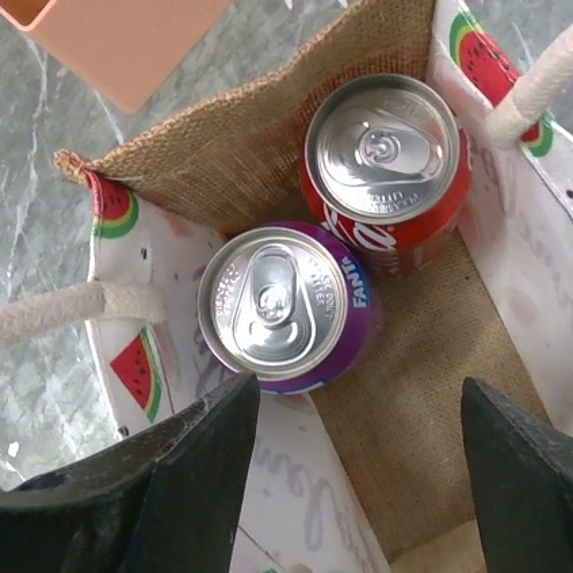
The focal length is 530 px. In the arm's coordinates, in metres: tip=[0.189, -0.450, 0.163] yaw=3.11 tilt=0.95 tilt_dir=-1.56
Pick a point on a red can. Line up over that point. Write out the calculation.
Red can: pixel (385, 171)
Spot straight below the gripper: (386, 374)
Offset right in the picture ≈ 0.004 m
Offset up in the picture ≈ 0.073 m
Picture right, in the arm's axes = (cos(yaw), sin(yaw)) = (cos(3.11), sin(3.11)) = (-1.000, 0.032)
Picture up, in the arm's axes = (-sin(yaw), cos(yaw)) = (-0.032, -1.000)
Move = offset right × picture right + offset up × picture up = 0.004 × (-1.000, 0.032) + 0.073 × (-0.032, -1.000) = (-0.006, -0.073) m
New position = tip + move = (0.189, -0.450) + (-0.006, -0.073) = (0.183, -0.523) m
Length of the move = √((-0.006)² + (-0.073)²) = 0.073 m
Already lined up (within 0.02 m)? 0.073 ≥ 0.02, so no
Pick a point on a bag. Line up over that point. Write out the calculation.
Bag: pixel (547, 304)
Spot straight below the gripper: (386, 374)
Offset right in the picture ≈ 0.071 m
Offset up in the picture ≈ 0.032 m
Picture right, in the arm's axes = (cos(yaw), sin(yaw)) = (cos(3.11), sin(3.11)) = (-1.000, 0.032)
Picture up, in the arm's axes = (-sin(yaw), cos(yaw)) = (-0.032, -1.000)
Move = offset right × picture right + offset up × picture up = 0.071 × (-1.000, 0.032) + 0.032 × (-0.032, -1.000) = (-0.072, -0.030) m
New position = tip + move = (0.189, -0.450) + (-0.072, -0.030) = (0.117, -0.480) m
Length of the move = √((-0.072)² + (-0.030)²) = 0.078 m
Already lined up (within 0.02 m)? 0.078 ≥ 0.02, so no
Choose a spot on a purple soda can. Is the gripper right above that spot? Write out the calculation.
Purple soda can: pixel (289, 310)
Spot straight below the gripper: (386, 374)
Offset right in the picture ≈ -0.030 m
Offset up in the picture ≈ 0.025 m
Picture right, in the arm's axes = (cos(yaw), sin(yaw)) = (cos(3.11), sin(3.11)) = (-1.000, 0.032)
Picture up, in the arm's axes = (-sin(yaw), cos(yaw)) = (-0.032, -1.000)
Move = offset right × picture right + offset up × picture up = -0.030 × (-1.000, 0.032) + 0.025 × (-0.032, -1.000) = (0.029, -0.026) m
New position = tip + move = (0.189, -0.450) + (0.029, -0.026) = (0.218, -0.476) m
Length of the move = √(0.029² + (-0.026)²) = 0.039 m
Lined up (within 0.02 m)? 0.039 ≥ 0.02, so no
